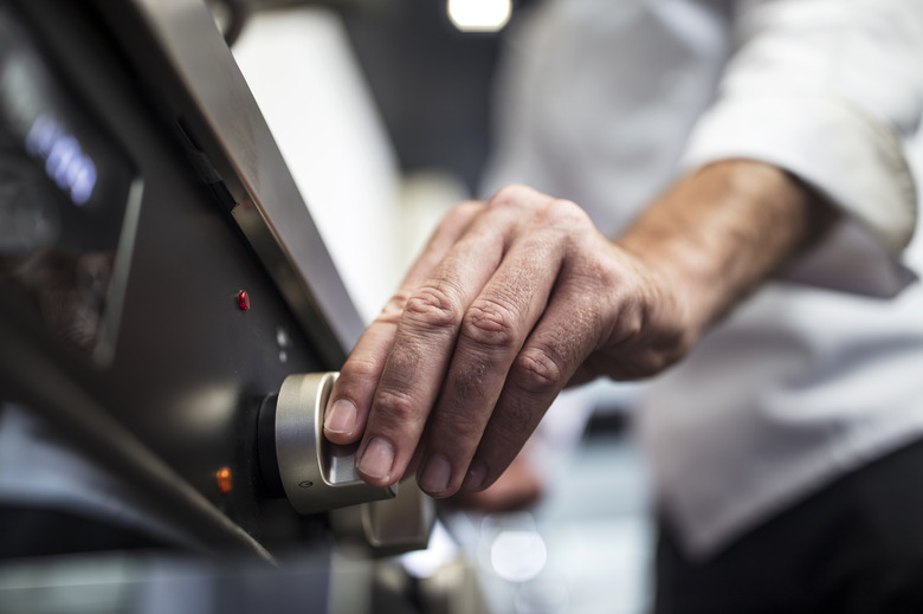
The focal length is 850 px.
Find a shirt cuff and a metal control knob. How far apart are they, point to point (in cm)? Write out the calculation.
Shirt cuff: at (832, 173), depth ≈ 43.7 cm
Metal control knob: at (309, 450), depth ≈ 29.1 cm
Difference across the image ≈ 27.1 cm
Depth difference = 43.7 - 29.1 = 14.6 cm
Total distance = √(difference across the image² + depth difference²) = √(27.1² + 14.6²) = 30.8 cm
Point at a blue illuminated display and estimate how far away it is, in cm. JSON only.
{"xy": [62, 159], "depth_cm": 22.0}
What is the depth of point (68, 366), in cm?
20.4
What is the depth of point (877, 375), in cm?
53.6
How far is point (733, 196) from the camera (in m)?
0.443
